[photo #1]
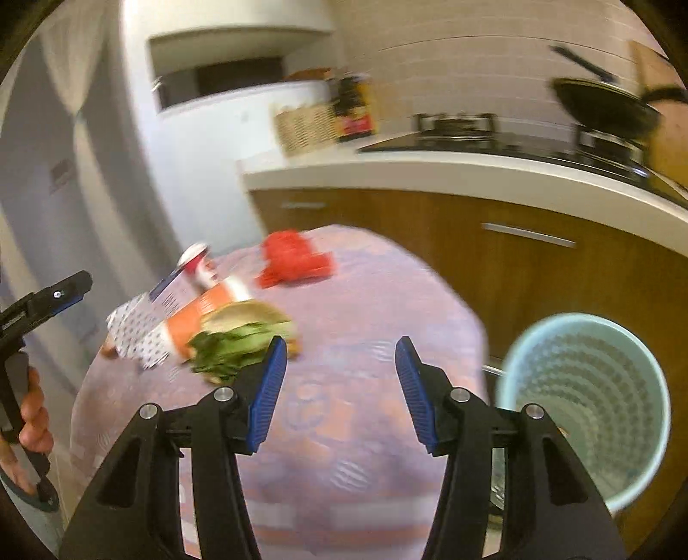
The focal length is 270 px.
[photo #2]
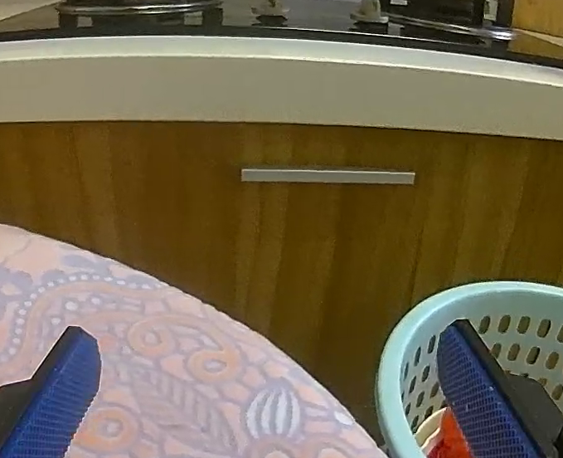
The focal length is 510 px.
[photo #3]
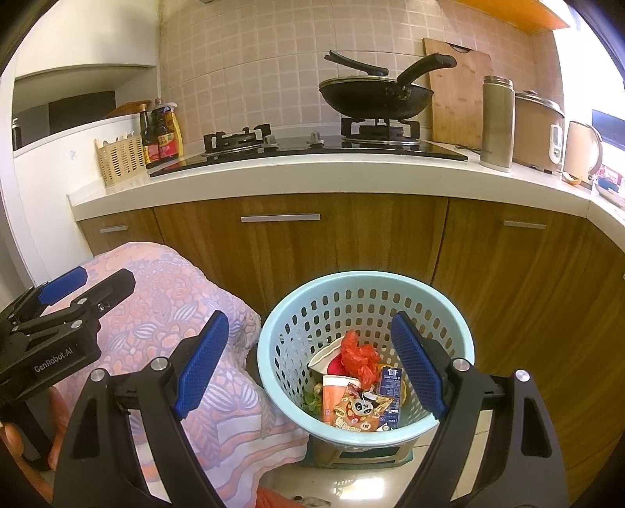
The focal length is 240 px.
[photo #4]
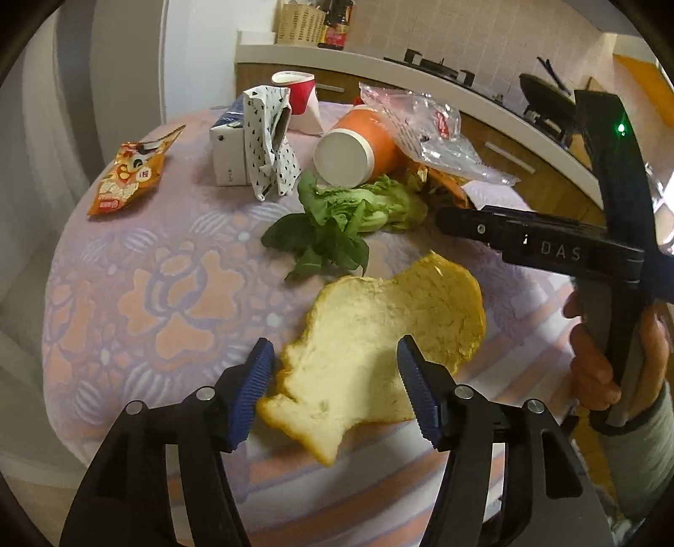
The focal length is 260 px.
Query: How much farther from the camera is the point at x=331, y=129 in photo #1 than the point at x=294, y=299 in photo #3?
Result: 426 mm.
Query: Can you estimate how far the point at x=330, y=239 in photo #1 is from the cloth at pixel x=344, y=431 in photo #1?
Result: ~309 mm.
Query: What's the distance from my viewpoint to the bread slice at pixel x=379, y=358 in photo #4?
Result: ~120 mm.
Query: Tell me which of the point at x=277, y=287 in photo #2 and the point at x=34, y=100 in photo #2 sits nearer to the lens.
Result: The point at x=34, y=100 in photo #2.
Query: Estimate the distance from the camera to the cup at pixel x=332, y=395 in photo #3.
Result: ~350 mm.
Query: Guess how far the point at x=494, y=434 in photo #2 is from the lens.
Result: ~86 mm.
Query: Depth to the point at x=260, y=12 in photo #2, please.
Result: ~453 mm.
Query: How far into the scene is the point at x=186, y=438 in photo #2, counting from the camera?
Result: ~203 mm.
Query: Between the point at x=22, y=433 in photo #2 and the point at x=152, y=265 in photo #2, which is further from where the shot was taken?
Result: The point at x=152, y=265 in photo #2.
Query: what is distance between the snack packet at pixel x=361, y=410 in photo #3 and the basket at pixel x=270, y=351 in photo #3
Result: ~195 mm.
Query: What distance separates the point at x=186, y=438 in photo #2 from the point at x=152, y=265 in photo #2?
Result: ~264 mm.
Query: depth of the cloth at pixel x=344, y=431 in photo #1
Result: ~179 mm.
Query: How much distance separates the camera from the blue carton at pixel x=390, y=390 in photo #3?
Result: ~348 mm.
